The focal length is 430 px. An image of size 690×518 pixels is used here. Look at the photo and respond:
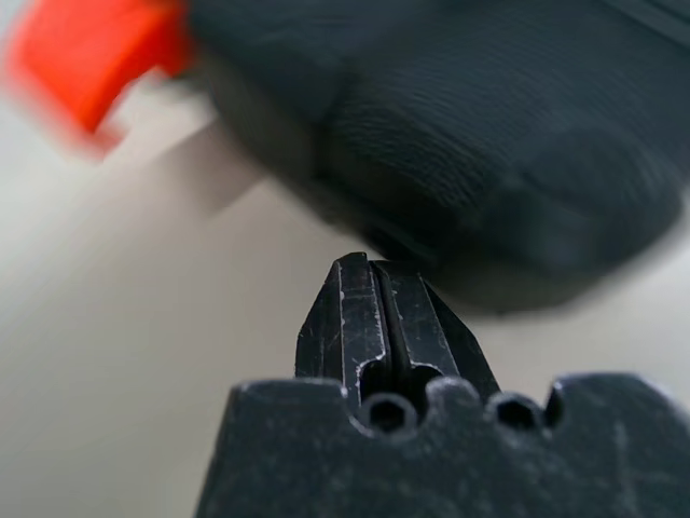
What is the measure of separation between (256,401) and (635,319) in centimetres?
11.1

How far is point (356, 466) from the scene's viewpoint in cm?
4.6

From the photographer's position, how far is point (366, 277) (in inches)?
3.10

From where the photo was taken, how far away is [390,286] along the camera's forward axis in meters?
0.08

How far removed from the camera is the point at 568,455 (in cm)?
4.6

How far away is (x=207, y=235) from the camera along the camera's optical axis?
0.427 feet

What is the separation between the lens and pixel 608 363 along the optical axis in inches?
4.37

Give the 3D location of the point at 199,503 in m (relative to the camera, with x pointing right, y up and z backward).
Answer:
(-0.014, -0.025, -0.042)

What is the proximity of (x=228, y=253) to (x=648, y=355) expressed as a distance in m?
0.12

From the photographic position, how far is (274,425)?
5.1 centimetres

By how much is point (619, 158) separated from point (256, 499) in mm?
89

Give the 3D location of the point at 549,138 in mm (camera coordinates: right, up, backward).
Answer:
(40, 23, -81)

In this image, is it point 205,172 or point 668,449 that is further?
point 205,172

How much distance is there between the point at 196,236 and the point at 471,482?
109mm

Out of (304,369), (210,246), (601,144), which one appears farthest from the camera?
(210,246)

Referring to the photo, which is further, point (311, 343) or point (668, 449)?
point (311, 343)

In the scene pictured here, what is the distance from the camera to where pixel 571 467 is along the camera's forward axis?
0.148 ft

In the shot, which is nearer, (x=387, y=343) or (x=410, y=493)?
(x=410, y=493)

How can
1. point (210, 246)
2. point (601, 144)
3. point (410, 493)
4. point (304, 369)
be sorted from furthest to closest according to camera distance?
point (210, 246), point (601, 144), point (304, 369), point (410, 493)

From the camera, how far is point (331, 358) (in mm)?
63

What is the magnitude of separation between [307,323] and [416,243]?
2.8 cm

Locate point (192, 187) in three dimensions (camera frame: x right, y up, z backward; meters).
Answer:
(-0.047, 0.022, -0.135)
